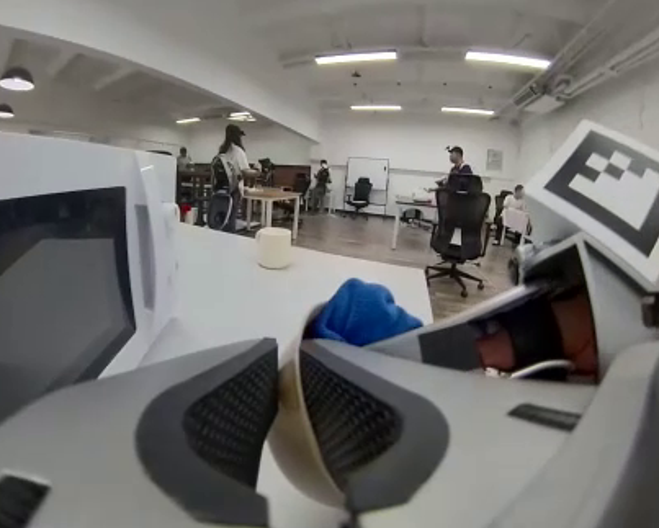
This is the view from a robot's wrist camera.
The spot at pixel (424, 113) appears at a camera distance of 522 centimetres.
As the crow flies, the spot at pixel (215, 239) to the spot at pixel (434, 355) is 78 centimetres.
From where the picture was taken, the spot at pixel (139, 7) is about 111 centimetres away.
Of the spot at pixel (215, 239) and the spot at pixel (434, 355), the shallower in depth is the spot at pixel (434, 355).
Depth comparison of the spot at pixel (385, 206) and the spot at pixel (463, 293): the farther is the spot at pixel (385, 206).
